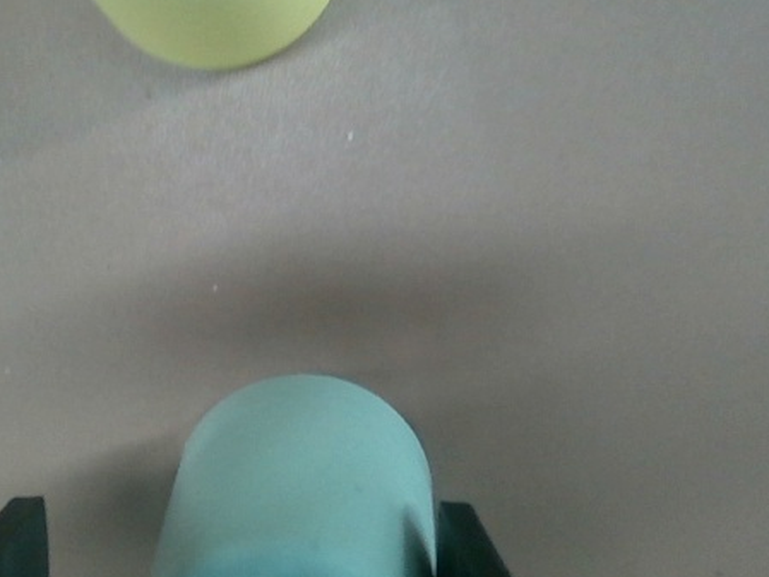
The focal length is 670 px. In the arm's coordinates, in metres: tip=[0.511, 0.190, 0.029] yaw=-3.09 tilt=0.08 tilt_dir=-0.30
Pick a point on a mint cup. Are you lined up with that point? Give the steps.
Mint cup: at (297, 555)
Spot straight below the gripper: (248, 517)
Offset right in the image ≈ 0.015 m
Offset up in the image ≈ 0.012 m (as if seen from straight overhead; perspective puts the point's pixel below the landing spot)
Image right, in the arm's axes = (cos(yaw), sin(yaw)) = (cos(-3.09), sin(-3.09)) = (-0.999, -0.052)
Image up, in the arm's axes = (-sin(yaw), cos(yaw)) = (0.052, -0.999)
Move = offset right × image right + offset up × image up = 0.015 × (-0.999, -0.052) + 0.012 × (0.052, -0.999) = (-0.014, -0.013) m
Target = tip + move = (0.511, 0.190) + (-0.014, -0.013) = (0.497, 0.177) m
Distance to move = √((-0.014)² + (-0.013)²) = 0.019 m
Lined up (within 0.02 m)? 0.019 < 0.02, so yes
